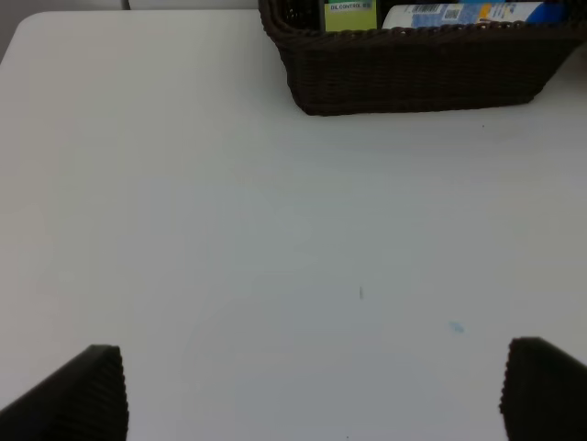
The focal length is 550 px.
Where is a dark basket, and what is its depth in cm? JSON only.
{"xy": [413, 77], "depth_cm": 53.5}
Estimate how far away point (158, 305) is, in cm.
44.4
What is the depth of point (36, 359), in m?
0.415
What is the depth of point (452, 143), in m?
0.557
